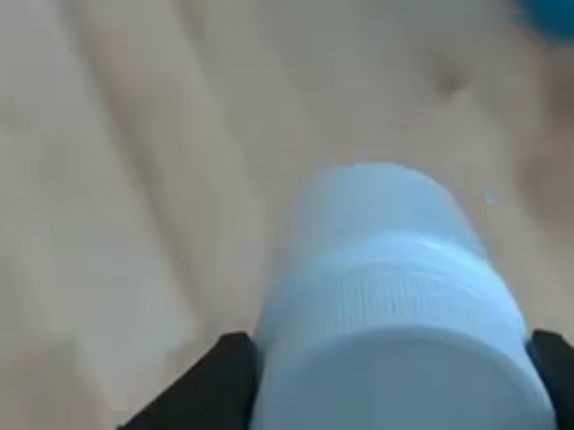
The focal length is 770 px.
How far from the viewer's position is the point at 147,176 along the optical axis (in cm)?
29.7

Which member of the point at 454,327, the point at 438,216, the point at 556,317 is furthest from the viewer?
the point at 556,317

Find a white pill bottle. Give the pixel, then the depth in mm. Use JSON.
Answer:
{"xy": [393, 357], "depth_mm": 82}

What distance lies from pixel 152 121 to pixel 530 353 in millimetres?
228

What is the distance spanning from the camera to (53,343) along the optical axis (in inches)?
11.39

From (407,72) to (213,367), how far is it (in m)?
0.23

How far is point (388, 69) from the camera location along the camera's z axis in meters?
0.30

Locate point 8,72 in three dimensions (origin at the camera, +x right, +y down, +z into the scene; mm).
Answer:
(-107, -55, 305)

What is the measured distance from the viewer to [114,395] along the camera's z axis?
0.29 m

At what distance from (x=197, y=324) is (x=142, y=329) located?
0.067ft

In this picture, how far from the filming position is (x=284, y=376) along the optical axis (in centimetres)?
8.3

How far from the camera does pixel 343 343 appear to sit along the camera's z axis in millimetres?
82

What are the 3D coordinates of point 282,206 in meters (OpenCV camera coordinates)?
(-0.001, -0.003, 0.294)

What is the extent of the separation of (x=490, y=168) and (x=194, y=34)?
4.95 inches

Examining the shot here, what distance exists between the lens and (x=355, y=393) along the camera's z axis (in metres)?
0.08

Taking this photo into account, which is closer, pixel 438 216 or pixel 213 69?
pixel 438 216

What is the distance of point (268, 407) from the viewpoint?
8.4cm

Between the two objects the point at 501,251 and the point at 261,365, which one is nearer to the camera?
the point at 261,365
